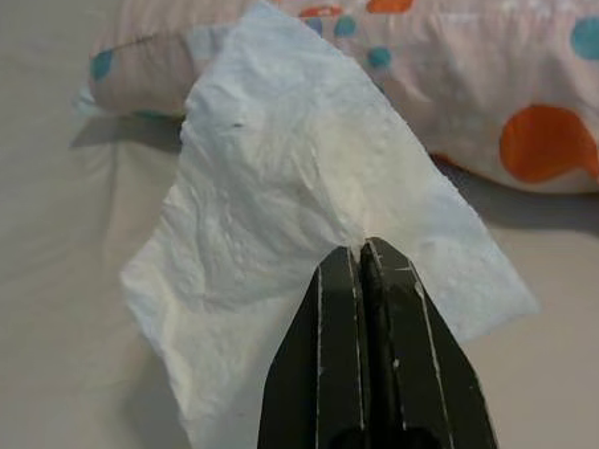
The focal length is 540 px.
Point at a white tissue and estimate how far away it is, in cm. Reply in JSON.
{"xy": [301, 167], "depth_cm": 13.1}
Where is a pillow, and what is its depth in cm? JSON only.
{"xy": [554, 39], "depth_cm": 27.2}
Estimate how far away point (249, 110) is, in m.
0.148
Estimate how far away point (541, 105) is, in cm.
28.1
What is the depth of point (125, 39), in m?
0.407
